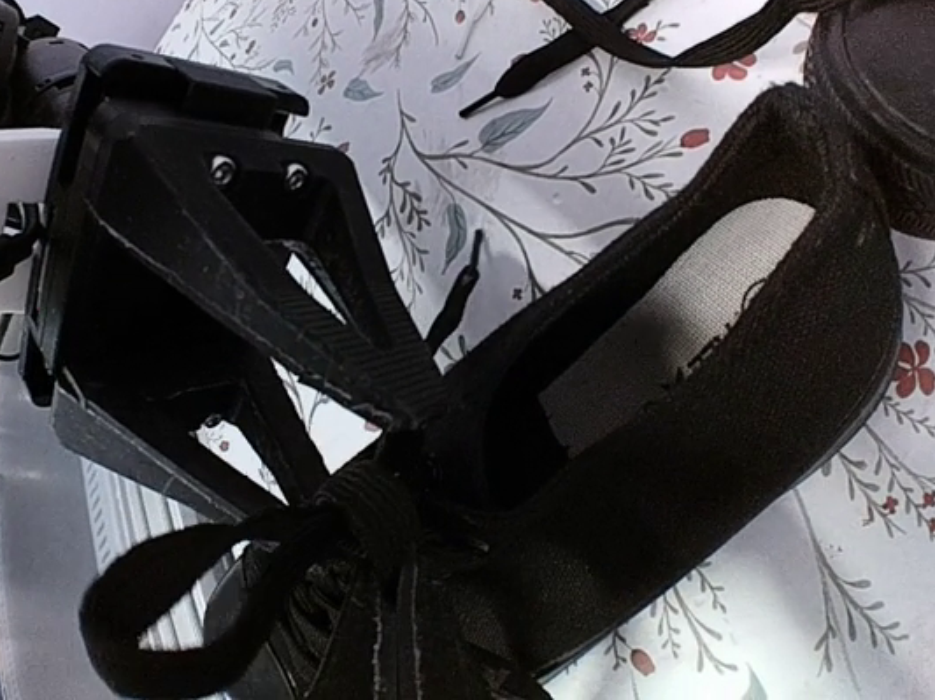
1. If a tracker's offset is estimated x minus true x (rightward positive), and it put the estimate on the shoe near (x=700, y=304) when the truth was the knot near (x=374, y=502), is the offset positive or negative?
positive
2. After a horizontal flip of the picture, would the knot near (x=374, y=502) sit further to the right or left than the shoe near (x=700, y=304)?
right
